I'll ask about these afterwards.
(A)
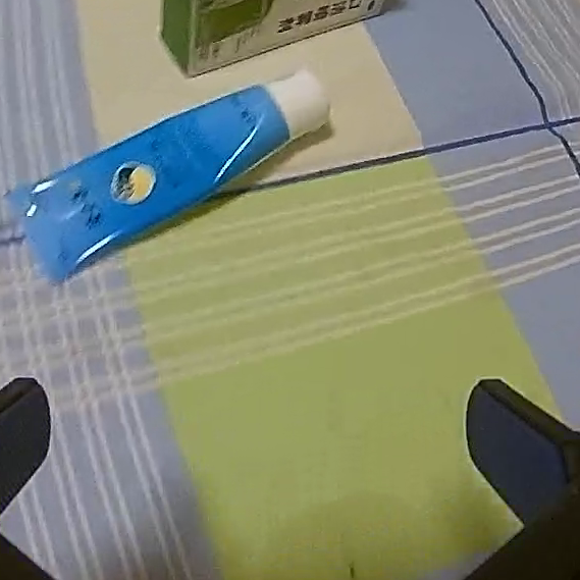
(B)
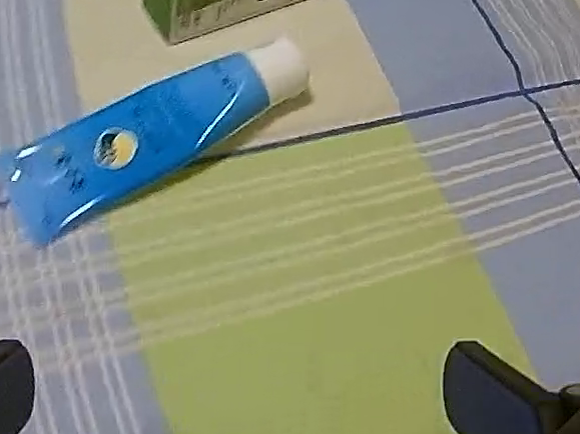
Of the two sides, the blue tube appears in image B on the left.
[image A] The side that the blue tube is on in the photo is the left.
